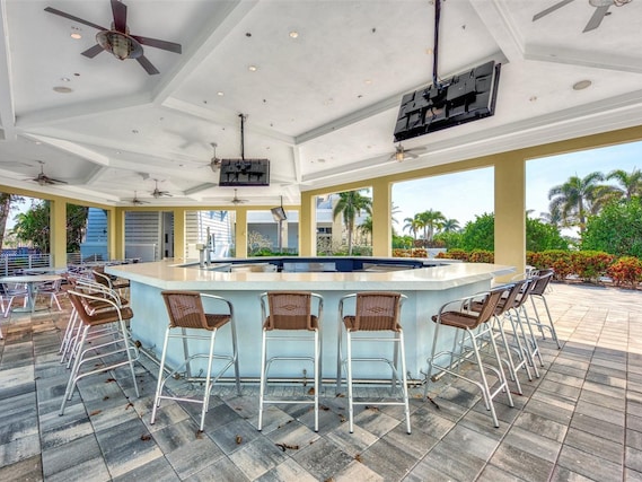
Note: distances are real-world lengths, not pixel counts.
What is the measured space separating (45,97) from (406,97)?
5.22 m

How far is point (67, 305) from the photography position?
5847 mm

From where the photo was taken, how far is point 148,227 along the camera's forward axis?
13984 millimetres

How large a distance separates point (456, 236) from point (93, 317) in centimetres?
1603

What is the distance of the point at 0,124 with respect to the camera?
474 cm

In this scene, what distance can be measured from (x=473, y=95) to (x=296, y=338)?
2.88 metres

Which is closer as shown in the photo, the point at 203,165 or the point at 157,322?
the point at 157,322

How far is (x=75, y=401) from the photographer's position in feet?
7.52

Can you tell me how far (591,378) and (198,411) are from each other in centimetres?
363

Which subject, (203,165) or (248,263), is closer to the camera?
(248,263)

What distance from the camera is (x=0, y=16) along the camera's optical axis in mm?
2444

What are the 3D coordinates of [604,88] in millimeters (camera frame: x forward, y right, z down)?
(4464, 4058, -2193)

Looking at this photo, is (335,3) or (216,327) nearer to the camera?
(216,327)

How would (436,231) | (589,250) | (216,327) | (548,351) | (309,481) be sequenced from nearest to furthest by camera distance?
(309,481) < (216,327) < (548,351) < (589,250) < (436,231)

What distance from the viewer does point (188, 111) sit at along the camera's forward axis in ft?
15.0

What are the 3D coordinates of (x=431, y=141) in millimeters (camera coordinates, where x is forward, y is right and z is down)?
(6795, 2475, -2245)

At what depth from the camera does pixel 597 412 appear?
2.39 meters

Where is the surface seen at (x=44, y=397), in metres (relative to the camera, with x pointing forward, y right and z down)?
(2.35, -2.33, 1.32)

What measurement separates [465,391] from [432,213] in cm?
2079

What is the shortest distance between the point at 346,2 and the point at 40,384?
179 inches

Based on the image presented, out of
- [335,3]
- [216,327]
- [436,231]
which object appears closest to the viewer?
[216,327]

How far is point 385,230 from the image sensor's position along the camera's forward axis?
849 cm

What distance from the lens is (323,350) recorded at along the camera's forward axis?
2.64 m
